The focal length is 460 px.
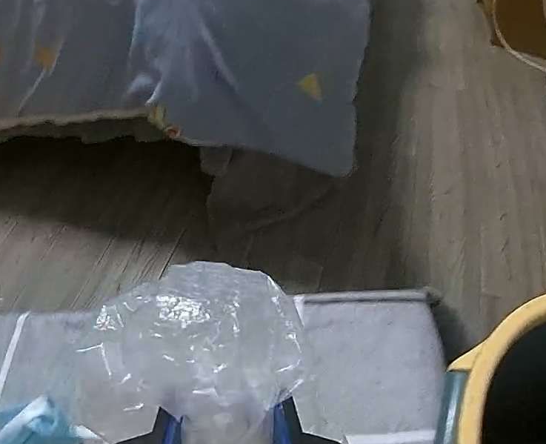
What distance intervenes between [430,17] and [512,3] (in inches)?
12.61

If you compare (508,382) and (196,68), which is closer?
(508,382)

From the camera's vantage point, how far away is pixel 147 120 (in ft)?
2.139

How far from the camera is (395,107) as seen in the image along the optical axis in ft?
3.176

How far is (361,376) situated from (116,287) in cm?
47.6

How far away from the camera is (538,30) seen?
112.3cm

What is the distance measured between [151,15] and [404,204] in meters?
0.498

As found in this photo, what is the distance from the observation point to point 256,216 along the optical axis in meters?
0.728

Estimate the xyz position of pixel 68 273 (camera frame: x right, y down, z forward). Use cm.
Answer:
(-33.8, 7.9, 69.8)

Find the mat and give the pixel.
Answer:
(382, 344)

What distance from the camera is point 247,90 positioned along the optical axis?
52.6cm

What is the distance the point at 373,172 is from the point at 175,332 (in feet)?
2.459

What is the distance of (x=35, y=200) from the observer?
0.839 metres

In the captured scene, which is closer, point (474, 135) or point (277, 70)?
point (277, 70)

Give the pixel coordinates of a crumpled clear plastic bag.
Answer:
(196, 329)

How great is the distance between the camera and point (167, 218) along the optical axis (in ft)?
2.521

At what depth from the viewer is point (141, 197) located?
31.96 inches

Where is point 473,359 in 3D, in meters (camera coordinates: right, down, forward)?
(0.141, 0.089, 0.283)

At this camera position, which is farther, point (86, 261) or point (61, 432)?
point (86, 261)
